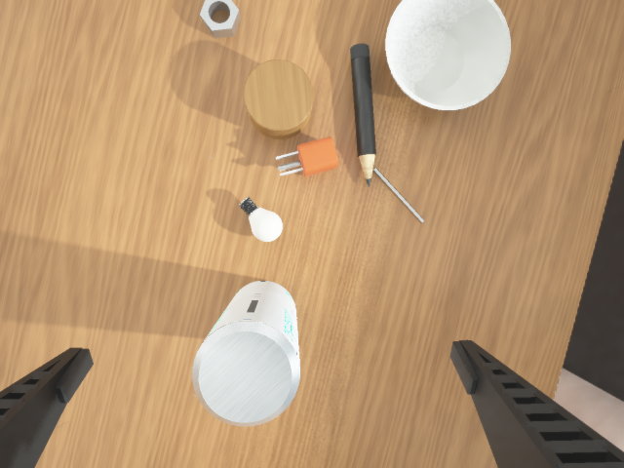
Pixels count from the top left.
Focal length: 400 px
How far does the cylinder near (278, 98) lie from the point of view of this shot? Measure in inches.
Around 11.3 in.
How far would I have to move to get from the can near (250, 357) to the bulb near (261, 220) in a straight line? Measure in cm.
approx 12.9 cm
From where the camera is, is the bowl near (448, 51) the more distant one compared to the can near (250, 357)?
Yes
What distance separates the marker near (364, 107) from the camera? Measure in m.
0.311 m from the camera.
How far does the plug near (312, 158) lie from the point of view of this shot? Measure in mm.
Close to 294 mm.
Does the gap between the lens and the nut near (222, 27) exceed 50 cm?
No
